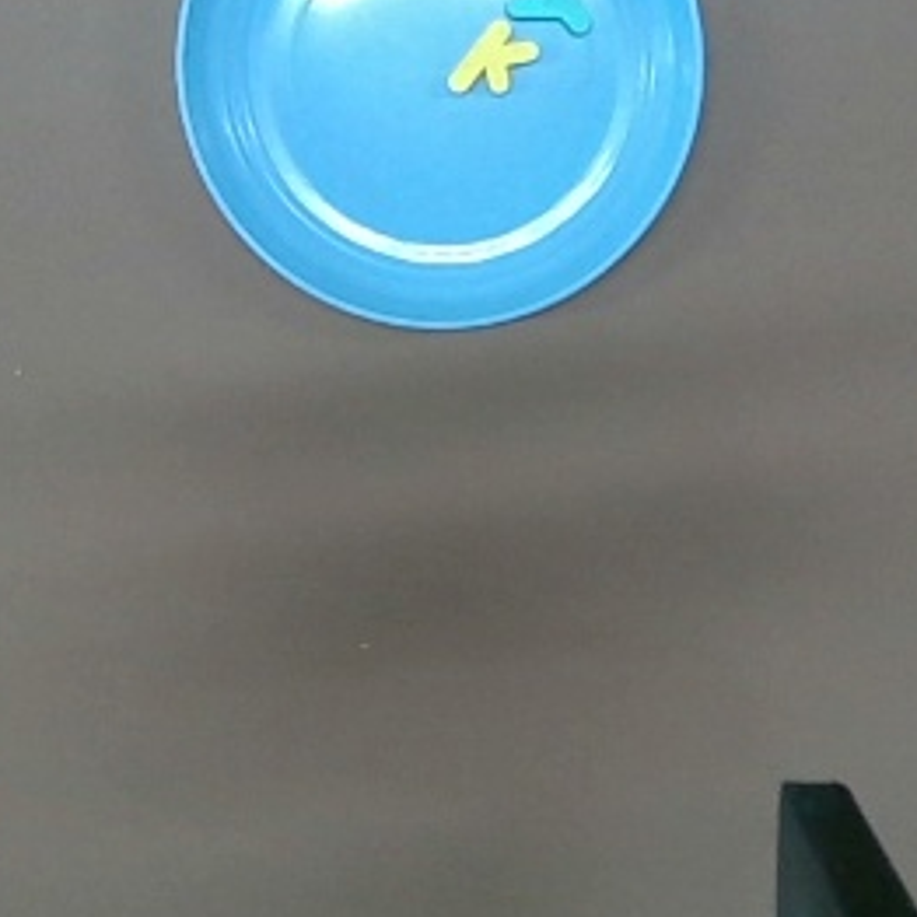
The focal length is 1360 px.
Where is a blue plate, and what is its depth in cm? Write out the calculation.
Location: (439, 26)
Edges: (176, 63), (701, 63)
Size in pixels = 701 - 176 = 525 px
Actual size ≈ 19.7 cm
Distance from the camera = focal length × actual size / size in pixels = 1360 × 19.7 / 525 = 51.0 cm
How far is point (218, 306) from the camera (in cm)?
54.6
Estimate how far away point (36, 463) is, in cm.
55.9
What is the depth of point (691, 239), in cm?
53.9
